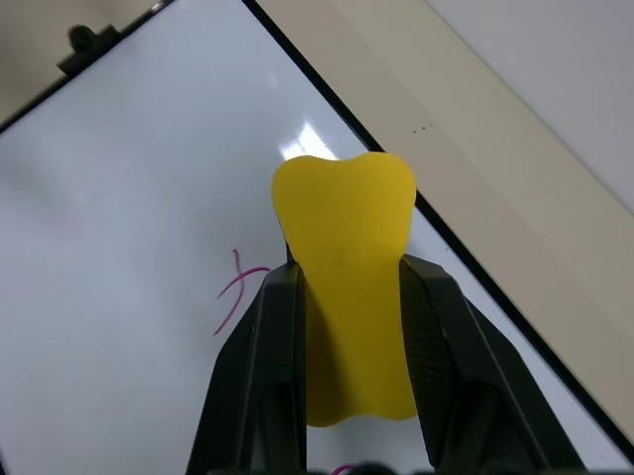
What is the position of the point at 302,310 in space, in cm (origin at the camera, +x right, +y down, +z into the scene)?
(-0.2, 1.5, 8.1)

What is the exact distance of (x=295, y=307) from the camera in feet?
0.241

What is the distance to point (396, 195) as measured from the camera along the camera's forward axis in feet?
0.338

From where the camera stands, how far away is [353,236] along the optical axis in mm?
96

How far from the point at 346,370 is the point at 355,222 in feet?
0.118

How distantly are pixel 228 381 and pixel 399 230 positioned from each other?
57 mm

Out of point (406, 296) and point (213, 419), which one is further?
point (406, 296)

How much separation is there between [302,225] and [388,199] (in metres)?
0.023

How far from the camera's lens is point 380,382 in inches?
3.68

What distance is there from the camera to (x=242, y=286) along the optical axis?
0.177 meters

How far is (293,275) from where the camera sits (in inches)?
3.47

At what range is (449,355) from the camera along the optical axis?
0.214 feet

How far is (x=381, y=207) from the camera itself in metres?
0.100

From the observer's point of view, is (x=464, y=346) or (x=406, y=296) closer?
(x=464, y=346)

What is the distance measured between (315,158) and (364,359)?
5.3cm

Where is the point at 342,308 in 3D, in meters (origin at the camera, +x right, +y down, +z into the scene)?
(0.007, 0.017, 0.094)

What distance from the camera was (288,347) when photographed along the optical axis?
65mm

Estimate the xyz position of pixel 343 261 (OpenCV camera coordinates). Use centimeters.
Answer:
(0.8, 0.6, 9.5)

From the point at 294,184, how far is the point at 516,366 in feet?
0.212

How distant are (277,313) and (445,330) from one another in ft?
0.097
